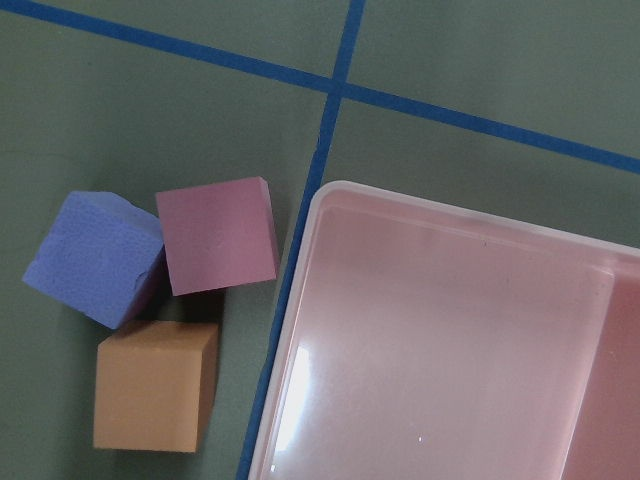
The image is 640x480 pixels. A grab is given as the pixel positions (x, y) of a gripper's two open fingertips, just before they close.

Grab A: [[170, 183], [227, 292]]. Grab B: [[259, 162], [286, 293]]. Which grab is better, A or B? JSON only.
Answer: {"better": "A", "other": "off_balance"}

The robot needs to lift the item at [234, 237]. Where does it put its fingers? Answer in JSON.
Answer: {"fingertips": [[143, 183], [171, 315]]}

